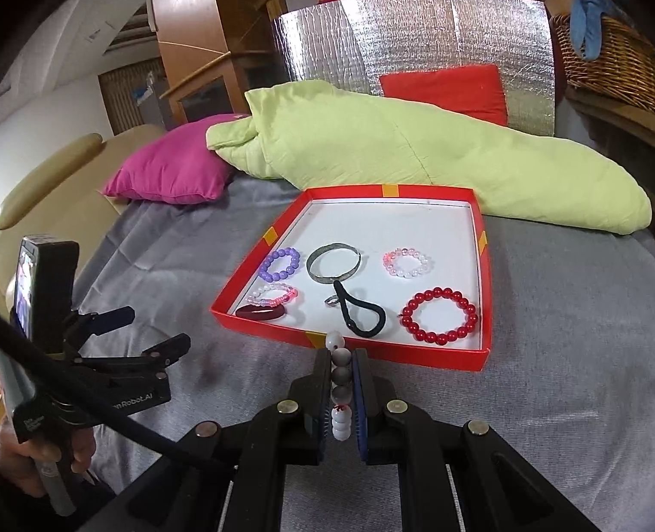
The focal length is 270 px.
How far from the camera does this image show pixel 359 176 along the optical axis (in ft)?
1.283

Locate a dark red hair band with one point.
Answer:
(262,313)

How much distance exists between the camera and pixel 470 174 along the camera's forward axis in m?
0.316

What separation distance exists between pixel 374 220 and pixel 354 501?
1.036ft

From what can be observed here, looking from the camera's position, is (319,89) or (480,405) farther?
(319,89)

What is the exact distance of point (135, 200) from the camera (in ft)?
1.988

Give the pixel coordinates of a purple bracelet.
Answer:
(281,265)

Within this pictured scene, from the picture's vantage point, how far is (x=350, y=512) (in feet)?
0.358

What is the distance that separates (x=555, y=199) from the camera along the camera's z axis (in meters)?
0.253

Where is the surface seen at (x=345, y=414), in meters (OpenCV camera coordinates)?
(0.008, 0.068, 0.108)

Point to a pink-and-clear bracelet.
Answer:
(406, 263)

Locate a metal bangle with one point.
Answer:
(333, 263)

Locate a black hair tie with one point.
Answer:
(361,314)

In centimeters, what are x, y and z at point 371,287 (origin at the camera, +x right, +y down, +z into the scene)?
(4.3, 2.1, 25.5)

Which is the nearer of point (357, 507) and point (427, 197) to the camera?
point (357, 507)

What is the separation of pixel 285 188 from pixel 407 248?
310mm

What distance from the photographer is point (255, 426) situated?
65 millimetres

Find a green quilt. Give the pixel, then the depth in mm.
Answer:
(419, 155), 340 mm

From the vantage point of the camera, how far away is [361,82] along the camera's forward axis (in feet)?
2.556

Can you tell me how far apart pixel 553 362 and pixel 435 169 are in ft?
0.960

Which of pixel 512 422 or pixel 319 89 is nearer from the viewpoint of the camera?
pixel 512 422

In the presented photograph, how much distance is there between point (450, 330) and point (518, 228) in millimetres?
213

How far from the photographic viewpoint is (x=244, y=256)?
361 millimetres
